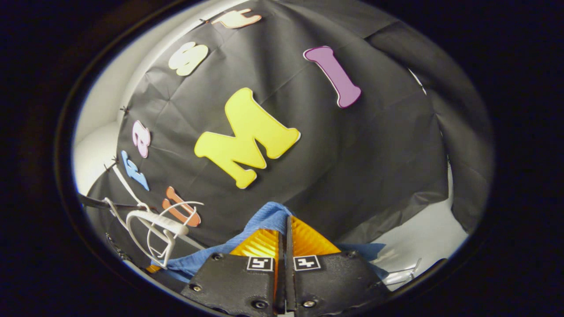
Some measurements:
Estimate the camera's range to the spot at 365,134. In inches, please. 19.2 inches.
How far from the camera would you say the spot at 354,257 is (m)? 0.057 meters.
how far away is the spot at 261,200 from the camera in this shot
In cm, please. 59.3 centimeters.
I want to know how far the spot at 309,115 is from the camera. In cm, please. 45.6 centimeters.
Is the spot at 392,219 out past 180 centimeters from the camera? No.
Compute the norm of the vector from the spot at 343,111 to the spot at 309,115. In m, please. 0.130 meters.
